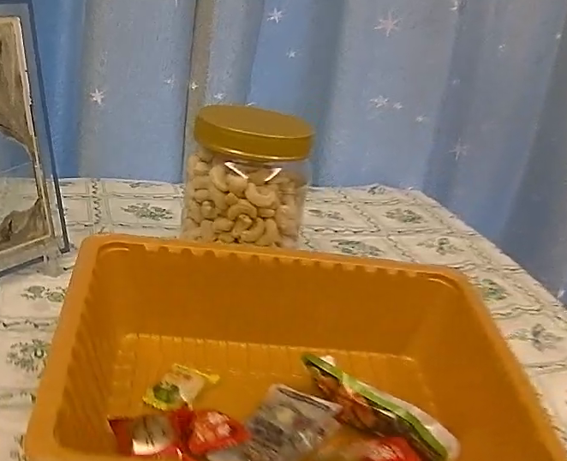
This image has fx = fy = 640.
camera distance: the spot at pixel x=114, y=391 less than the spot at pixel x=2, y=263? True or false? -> true
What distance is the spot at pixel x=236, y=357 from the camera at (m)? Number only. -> 0.431
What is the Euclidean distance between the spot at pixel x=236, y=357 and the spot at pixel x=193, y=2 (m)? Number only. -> 0.450
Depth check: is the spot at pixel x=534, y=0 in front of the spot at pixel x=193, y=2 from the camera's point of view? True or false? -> false
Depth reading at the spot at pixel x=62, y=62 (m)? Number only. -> 0.715
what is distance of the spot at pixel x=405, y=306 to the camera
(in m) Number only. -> 0.456
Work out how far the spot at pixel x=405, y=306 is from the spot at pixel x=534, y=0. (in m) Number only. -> 0.676
